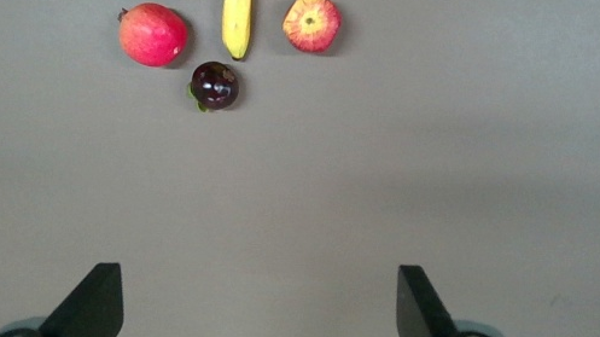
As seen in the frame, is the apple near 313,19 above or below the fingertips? Above.
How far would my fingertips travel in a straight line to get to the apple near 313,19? Around 41.4 centimeters.
